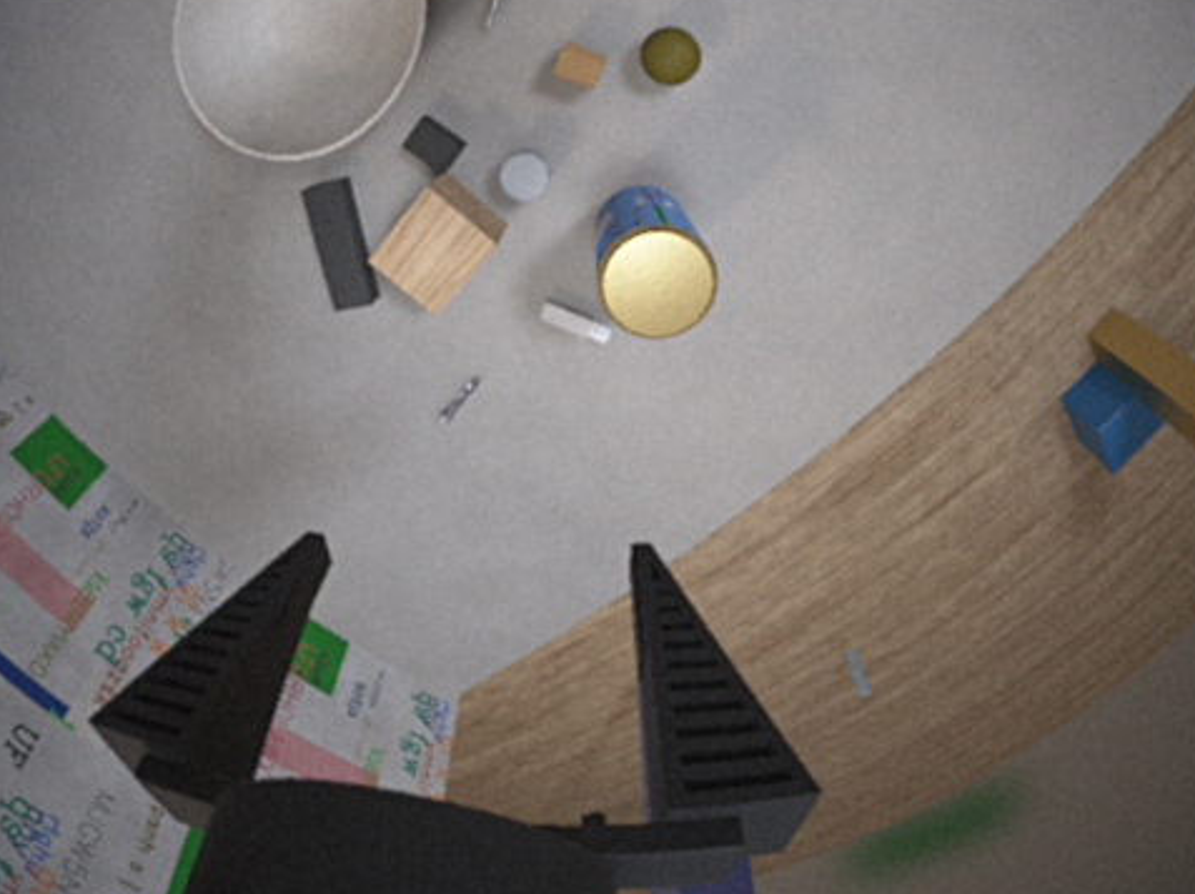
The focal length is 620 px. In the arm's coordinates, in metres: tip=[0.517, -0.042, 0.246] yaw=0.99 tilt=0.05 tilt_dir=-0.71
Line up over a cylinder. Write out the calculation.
Cylinder: at (527, 174)
Spot straight below the gripper: (549, 224)
Error right in the picture ≈ -0.012 m
Error up in the picture ≈ 0.041 m
Picture right, in the arm's axes = (cos(yaw), sin(yaw)) = (cos(0.99), sin(0.99)) = (0.549, 0.836)
Picture up, in the arm's axes = (-sin(yaw), cos(yaw)) = (-0.836, 0.549)
Move = error right × picture right + error up × picture up = -0.012 × (0.549, 0.836) + 0.041 × (-0.836, 0.549) = (-0.041, 0.012) m
Target = tip + move = (0.517, -0.042) + (-0.041, 0.012) = (0.476, -0.030) m
Length of the move = √((-0.041)² + 0.012²) = 0.043 m
Already lined up (within 0.02 m)? 0.043 ≥ 0.02, so no
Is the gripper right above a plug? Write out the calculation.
Plug: at (574, 321)
Spot straight below the gripper: (549, 224)
Error right in the picture ≈ 0.018 m
Error up in the picture ≈ -0.072 m
Picture right, in the arm's axes = (cos(yaw), sin(yaw)) = (cos(0.99), sin(0.99)) = (0.549, 0.836)
Picture up, in the arm's axes = (-sin(yaw), cos(yaw)) = (-0.836, 0.549)
Move = error right × picture right + error up × picture up = 0.018 × (0.549, 0.836) + (-0.072) × (-0.836, 0.549) = (0.070, -0.024) m
Target = tip + move = (0.517, -0.042) + (0.070, -0.024) = (0.587, -0.066) m
Length of the move = √(0.070² + (-0.024)²) = 0.074 m
Lined up (within 0.02 m)? 0.074 ≥ 0.02, so no
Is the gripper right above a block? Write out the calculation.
Block: at (439, 244)
Spot straight below the gripper: (549, 224)
Error right in the picture ≈ -0.067 m
Error up in the picture ≈ 0.002 m
Picture right, in the arm's axes = (cos(yaw), sin(yaw)) = (cos(0.99), sin(0.99)) = (0.549, 0.836)
Picture up, in the arm's axes = (-sin(yaw), cos(yaw)) = (-0.836, 0.549)
Move = error right × picture right + error up × picture up = -0.067 × (0.549, 0.836) + 0.002 × (-0.836, 0.549) = (-0.038, -0.055) m
Target = tip + move = (0.517, -0.042) + (-0.038, -0.055) = (0.479, -0.097) m
Length of the move = √((-0.038)² + (-0.055)²) = 0.067 m
Lined up (within 0.02 m)? 0.067 ≥ 0.02, so no
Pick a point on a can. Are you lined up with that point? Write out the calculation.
Can: at (652, 264)
Spot straight below the gripper: (549, 224)
Error right in the picture ≈ 0.062 m
Error up in the picture ≈ 0.008 m (measured in the arm's xy plane; from this camera angle, the point appears below the landing spot)
Picture right, in the arm's axes = (cos(yaw), sin(yaw)) = (cos(0.99), sin(0.99)) = (0.549, 0.836)
Picture up, in the arm's axes = (-sin(yaw), cos(yaw)) = (-0.836, 0.549)
Move = error right × picture right + error up × picture up = 0.062 × (0.549, 0.836) + 0.008 × (-0.836, 0.549) = (0.027, 0.056) m
Target = tip + move = (0.517, -0.042) + (0.027, 0.056) = (0.544, 0.014) m
Length of the move = √(0.027² + 0.056²) = 0.062 m
Lined up (within 0.02 m)? 0.062 ≥ 0.02, so no
